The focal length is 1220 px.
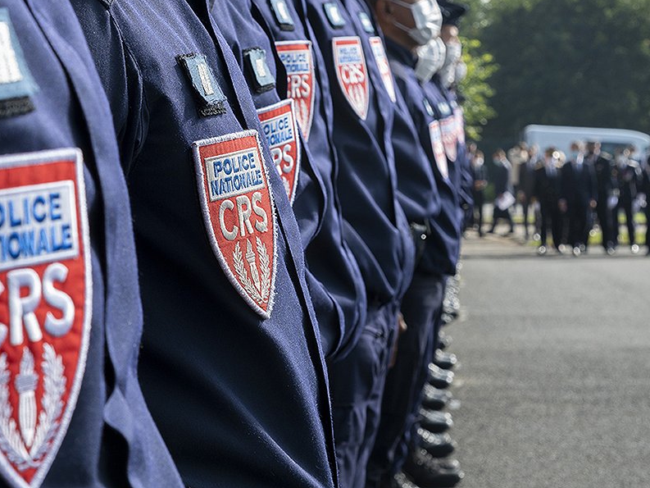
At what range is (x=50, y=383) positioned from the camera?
3.23 ft

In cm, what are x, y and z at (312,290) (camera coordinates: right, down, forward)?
(-2, 8, 215)

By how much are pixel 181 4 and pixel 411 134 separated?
2.11 meters

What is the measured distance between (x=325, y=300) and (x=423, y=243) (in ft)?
5.95

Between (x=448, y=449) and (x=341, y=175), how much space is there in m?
2.50

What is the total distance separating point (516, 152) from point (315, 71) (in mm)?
21220

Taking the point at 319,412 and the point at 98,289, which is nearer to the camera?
the point at 98,289

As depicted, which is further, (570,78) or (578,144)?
(570,78)

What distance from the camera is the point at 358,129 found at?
3046 millimetres

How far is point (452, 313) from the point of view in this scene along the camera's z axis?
8.45m

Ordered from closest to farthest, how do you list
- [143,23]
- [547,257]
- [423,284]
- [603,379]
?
[143,23]
[423,284]
[603,379]
[547,257]

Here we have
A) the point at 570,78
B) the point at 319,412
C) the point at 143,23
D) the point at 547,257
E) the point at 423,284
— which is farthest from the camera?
the point at 570,78

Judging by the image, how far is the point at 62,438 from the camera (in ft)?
3.30

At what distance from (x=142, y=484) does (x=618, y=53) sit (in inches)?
1974

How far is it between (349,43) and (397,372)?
56.6 inches

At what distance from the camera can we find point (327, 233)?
2.45 m

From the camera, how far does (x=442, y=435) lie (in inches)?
225

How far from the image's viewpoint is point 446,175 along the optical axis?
14.9 ft

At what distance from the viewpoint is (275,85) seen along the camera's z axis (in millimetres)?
2236

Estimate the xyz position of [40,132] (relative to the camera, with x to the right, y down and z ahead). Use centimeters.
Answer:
(-23, -9, 98)

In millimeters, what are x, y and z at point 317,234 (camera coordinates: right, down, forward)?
(-15, -20, 2432)

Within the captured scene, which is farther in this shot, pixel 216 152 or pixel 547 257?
pixel 547 257

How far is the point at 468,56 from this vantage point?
96.7ft
